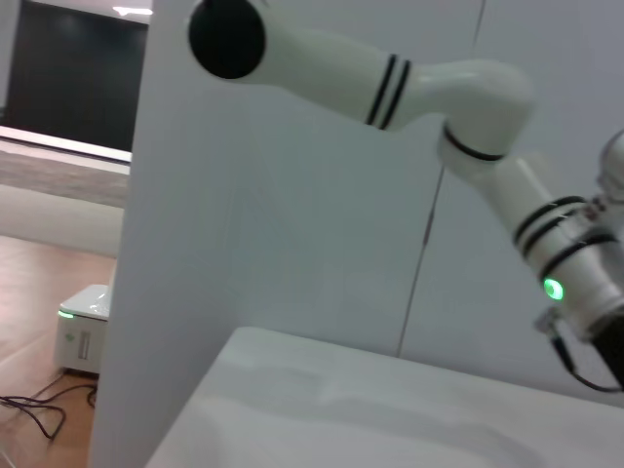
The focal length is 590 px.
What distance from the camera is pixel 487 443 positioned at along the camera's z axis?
1.978 ft

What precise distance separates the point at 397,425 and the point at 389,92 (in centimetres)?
33.3

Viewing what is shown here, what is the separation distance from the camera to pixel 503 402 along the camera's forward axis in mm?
718

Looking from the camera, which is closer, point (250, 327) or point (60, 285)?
point (250, 327)

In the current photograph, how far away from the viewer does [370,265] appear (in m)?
0.767

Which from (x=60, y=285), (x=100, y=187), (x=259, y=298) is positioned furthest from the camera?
(x=100, y=187)

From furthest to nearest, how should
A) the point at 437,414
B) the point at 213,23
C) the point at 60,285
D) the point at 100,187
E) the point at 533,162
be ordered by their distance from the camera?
the point at 100,187 → the point at 60,285 → the point at 437,414 → the point at 533,162 → the point at 213,23

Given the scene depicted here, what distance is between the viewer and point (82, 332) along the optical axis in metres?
2.088

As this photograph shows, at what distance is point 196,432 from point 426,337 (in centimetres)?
38.0

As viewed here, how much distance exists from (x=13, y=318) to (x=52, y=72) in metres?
3.581

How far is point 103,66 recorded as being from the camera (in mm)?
5161

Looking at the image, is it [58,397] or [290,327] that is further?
[58,397]

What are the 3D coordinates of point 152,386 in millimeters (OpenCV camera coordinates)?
(-223, 202, 799)

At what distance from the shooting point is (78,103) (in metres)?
5.351

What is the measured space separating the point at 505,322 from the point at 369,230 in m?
0.220

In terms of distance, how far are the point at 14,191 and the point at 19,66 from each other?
1509 mm

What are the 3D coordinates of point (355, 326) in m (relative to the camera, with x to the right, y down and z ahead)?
(0.049, 0.120, 0.785)

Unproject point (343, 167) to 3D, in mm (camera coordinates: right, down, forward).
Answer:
(32, -87, 740)

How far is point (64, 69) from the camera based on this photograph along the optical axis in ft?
17.490

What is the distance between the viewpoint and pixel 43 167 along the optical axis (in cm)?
538.4

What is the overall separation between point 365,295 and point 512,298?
0.192 m

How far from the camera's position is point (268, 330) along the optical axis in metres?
0.784

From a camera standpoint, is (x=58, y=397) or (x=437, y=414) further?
(x=58, y=397)
